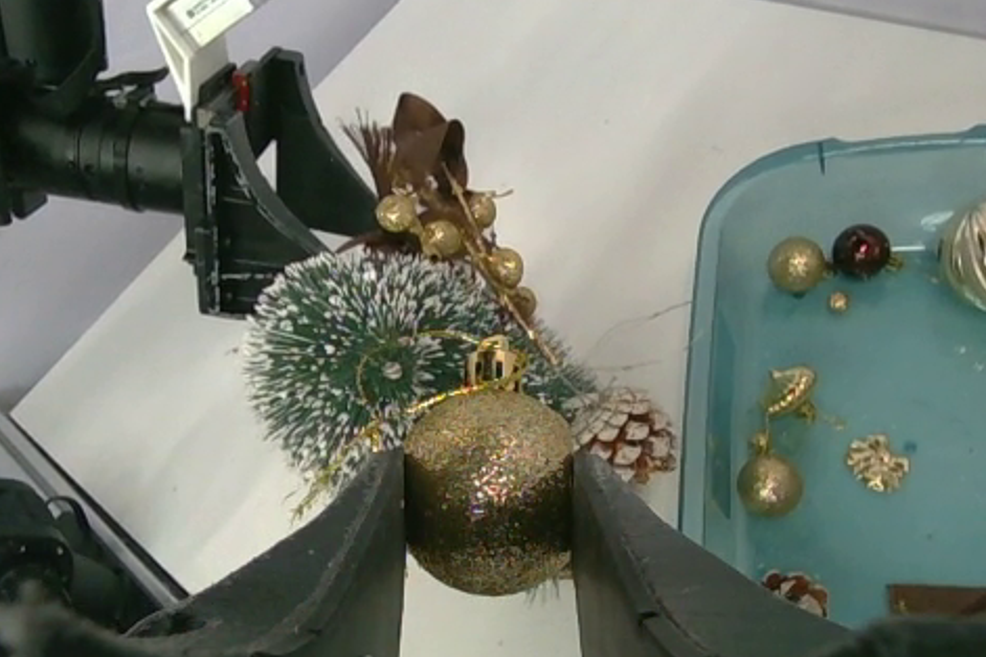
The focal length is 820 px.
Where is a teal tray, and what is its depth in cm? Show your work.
Pixel: (909, 365)
Endpoints: (919, 137), (919, 582)
Size in the image = 582 - 137 = 445 px
Actual size ≈ 27.6 cm
Distance from the camera = focal length × actual size / size in the image = 820 × 27.6 / 445 = 50.9 cm
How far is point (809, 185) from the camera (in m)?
0.544
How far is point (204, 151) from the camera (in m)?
0.370
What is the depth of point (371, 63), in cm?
88.2
